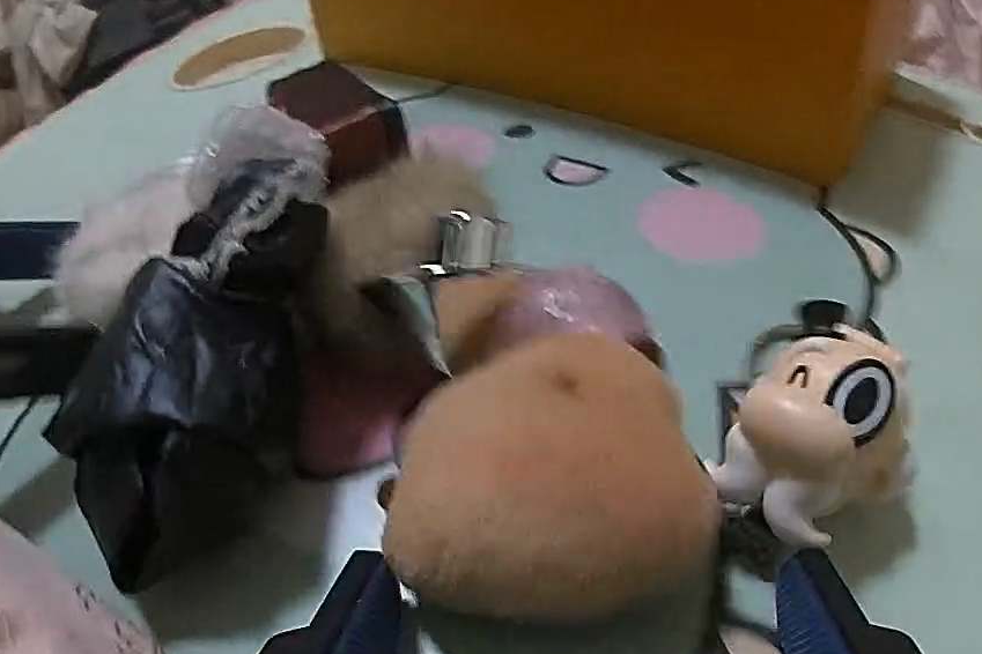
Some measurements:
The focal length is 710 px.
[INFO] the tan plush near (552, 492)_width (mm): 50
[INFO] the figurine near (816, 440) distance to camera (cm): 10.6
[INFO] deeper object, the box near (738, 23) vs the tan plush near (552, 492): box
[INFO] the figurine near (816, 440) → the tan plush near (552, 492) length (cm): 4.1
